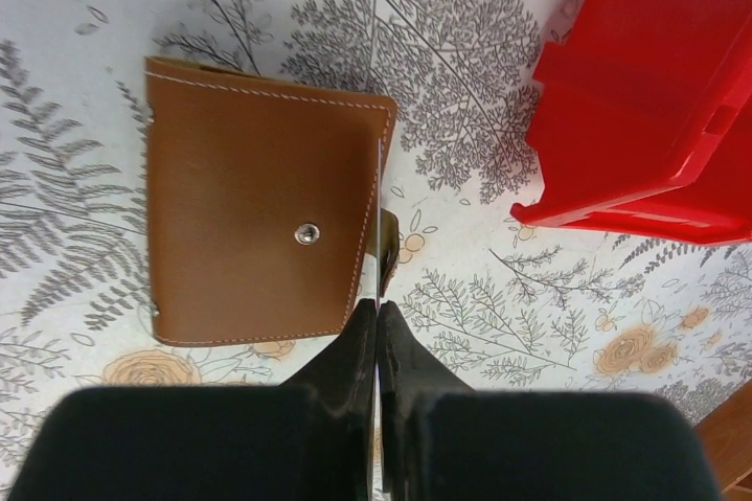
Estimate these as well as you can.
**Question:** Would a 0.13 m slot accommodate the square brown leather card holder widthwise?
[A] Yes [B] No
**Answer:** [A] Yes

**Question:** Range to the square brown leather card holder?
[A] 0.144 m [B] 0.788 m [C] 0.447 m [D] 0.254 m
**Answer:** [A] 0.144 m

